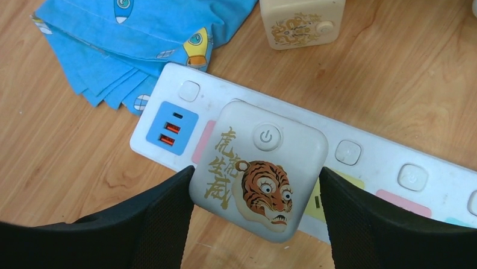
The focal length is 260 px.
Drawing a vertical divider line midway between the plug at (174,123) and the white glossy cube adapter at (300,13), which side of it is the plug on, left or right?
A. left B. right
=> A
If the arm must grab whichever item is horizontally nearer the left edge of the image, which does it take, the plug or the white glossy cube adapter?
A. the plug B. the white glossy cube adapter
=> A
